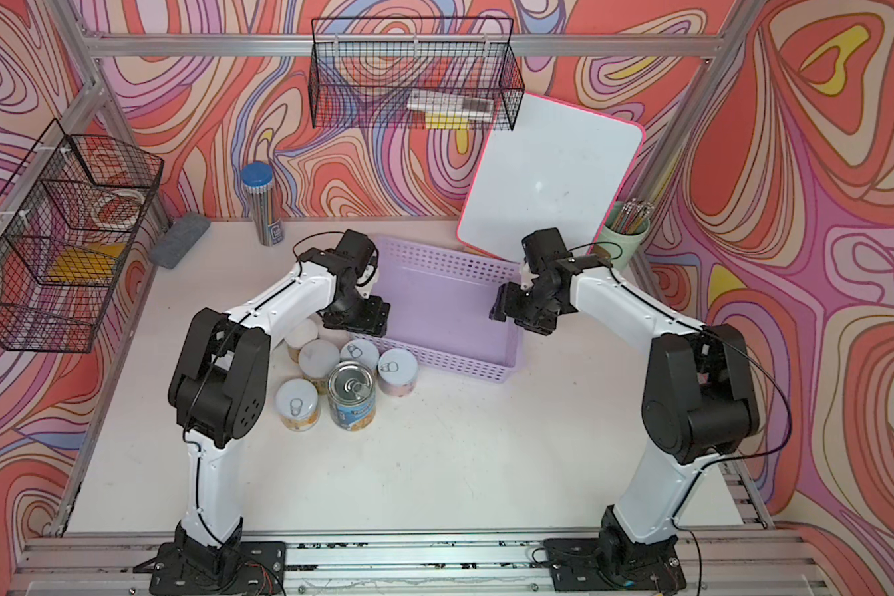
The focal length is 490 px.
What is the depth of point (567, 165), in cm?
91.6
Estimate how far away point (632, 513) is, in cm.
63.7
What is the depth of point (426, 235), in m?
1.184
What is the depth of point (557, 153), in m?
0.944
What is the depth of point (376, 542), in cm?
78.4
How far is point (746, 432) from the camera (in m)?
0.509
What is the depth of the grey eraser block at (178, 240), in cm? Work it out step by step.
Actual size ≈ 15.8 cm
Edge pixels: (155, 263), (202, 216)
Apparent size = √((202 − 155)² + (263 − 216)²) = 66 px
Distance from the camera = focal length × actual size / apparent size = 490 × 15.8 / 66 = 117.3 cm
